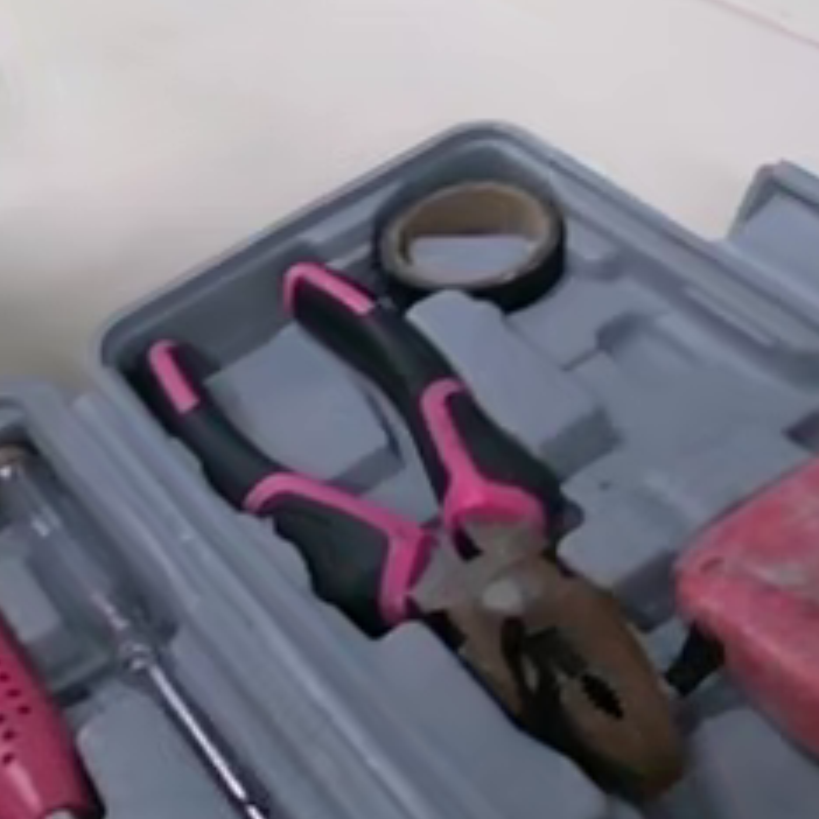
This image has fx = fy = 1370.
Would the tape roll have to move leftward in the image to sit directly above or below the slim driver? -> yes
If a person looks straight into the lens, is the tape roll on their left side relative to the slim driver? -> yes
